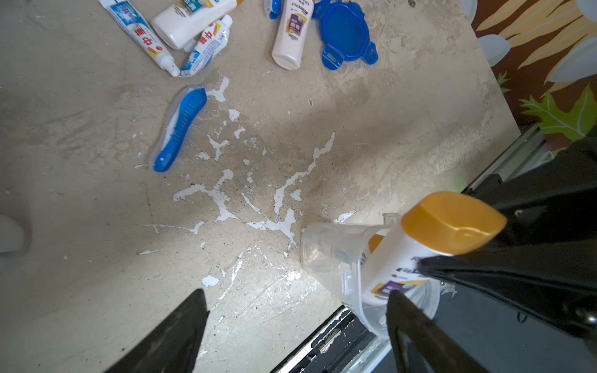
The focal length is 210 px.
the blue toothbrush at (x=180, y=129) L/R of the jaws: Left.
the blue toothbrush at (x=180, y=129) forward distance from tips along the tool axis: 6.9 in.
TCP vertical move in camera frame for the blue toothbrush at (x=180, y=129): Up.
